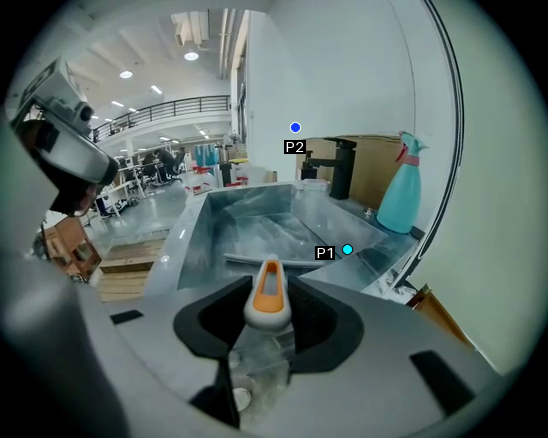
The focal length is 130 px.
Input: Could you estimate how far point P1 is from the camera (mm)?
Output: ~296 mm
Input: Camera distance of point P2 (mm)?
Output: ~683 mm
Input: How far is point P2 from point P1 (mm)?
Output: ~732 mm
